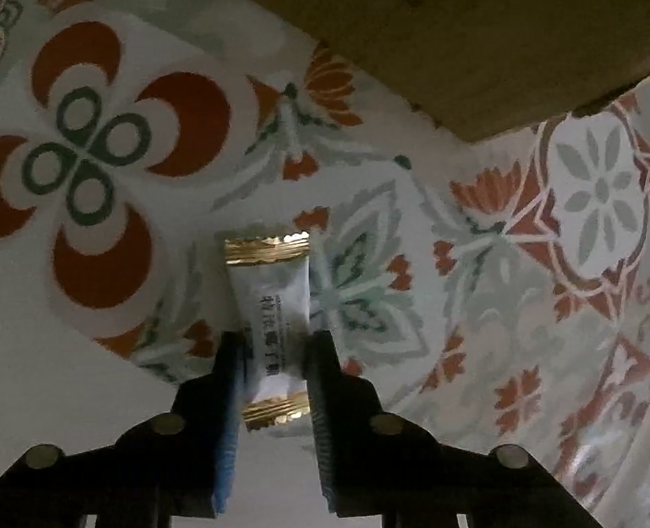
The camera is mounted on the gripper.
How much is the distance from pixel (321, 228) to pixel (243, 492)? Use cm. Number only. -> 9.5
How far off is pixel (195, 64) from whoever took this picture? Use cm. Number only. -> 12.2
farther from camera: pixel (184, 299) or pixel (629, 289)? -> pixel (629, 289)
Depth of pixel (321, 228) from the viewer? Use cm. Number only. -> 13.3
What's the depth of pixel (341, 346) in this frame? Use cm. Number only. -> 13.5
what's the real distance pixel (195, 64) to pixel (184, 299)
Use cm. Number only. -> 7.6
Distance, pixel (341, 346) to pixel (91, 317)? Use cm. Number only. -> 8.0
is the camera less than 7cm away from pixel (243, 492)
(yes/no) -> No.
